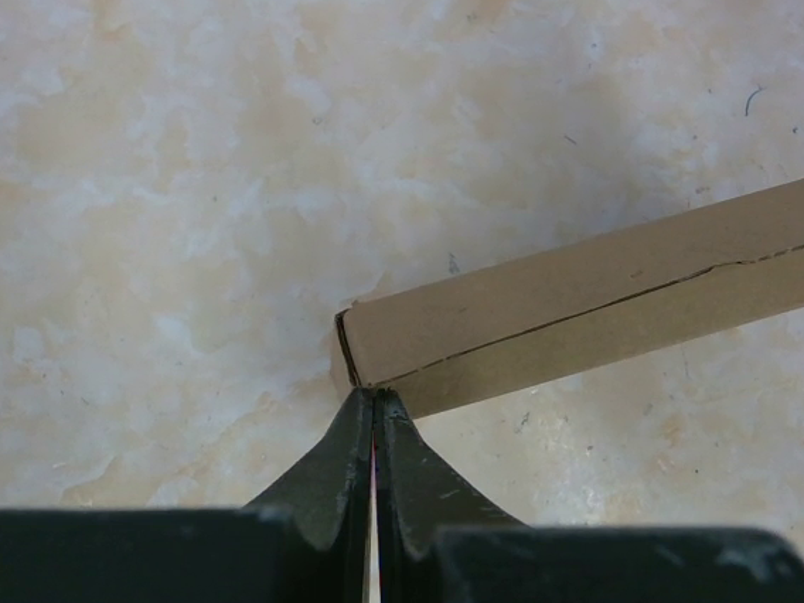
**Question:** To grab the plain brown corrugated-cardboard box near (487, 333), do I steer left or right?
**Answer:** Going by the photo, right.

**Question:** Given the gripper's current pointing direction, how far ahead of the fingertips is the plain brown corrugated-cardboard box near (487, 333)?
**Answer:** That'd be 0.013 m.

